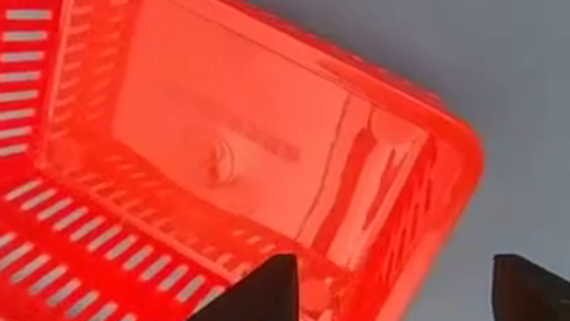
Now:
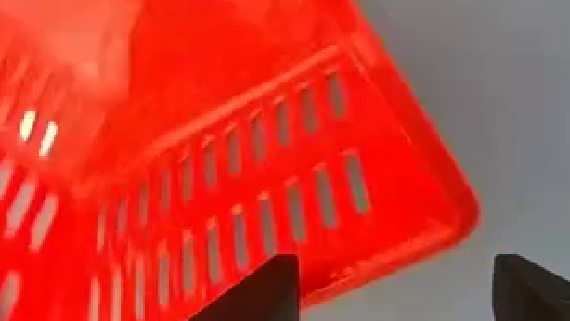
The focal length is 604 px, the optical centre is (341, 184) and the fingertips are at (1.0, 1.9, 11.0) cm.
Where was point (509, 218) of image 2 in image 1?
[515, 157]
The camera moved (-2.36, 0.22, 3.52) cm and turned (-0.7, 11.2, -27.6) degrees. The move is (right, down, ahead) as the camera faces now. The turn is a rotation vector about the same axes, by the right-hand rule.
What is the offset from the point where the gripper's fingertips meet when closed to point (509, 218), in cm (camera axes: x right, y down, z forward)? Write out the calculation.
Same point in image 1: (515, 157)
Lens distortion: small
Without the rotation = (515, 157) rotated by (0.7, -11.2, 27.6) degrees = (392, 204)
Disparity in x = 392 − 509 = -117 px
Pixels from centre = 392 − 341 = 51 px
Depth = (focal length × move right − pixels from centre × move ahead) ÷ disparity = (604 × (-2.36) − 51 × 3.52) ÷ (-117) = (-1425.44 − 179.52) ÷ (-117) = -1604.96 ÷ (-117) = 13.7 cm
Right of the camera = (x − centre x) × depth ÷ focal length = (509 − 341) × 13.7 ÷ 604 = 3.8 cm
Down from the camera = (y − centre y) × depth ÷ focal length = (218 − 184) × 13.7 ÷ 604 = 0.8 cm
Offset = (right, down, depth) − fingertips = (3.8, 0.8, 13.7) − (1.0, 1.9, 11.0) = (2.8, -1.1, 2.7) cm
Between the fingers? no
